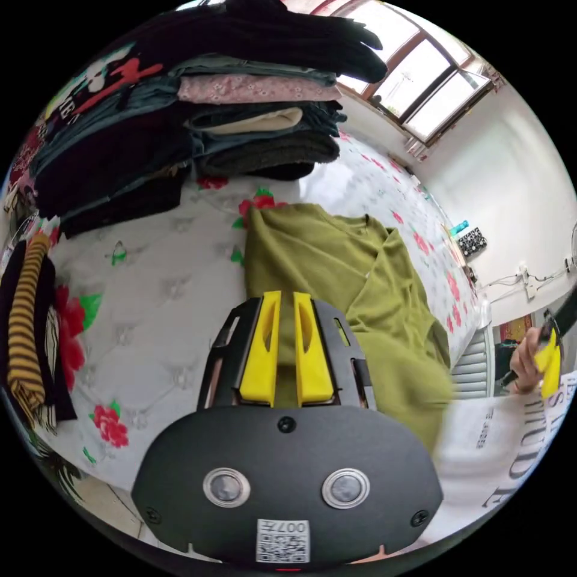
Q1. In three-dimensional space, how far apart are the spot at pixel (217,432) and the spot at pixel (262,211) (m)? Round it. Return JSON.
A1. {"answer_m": 0.36}

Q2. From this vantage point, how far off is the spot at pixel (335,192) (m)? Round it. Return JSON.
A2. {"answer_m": 0.49}

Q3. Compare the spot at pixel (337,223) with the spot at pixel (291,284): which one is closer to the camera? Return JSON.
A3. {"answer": "spot at pixel (291,284)"}

